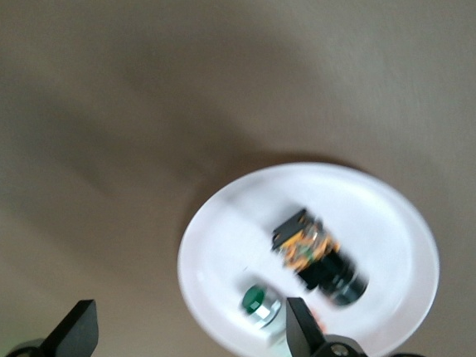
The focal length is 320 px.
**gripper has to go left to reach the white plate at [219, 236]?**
no

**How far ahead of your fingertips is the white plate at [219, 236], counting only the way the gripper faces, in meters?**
Roughly 0.088 m ahead of the tips.

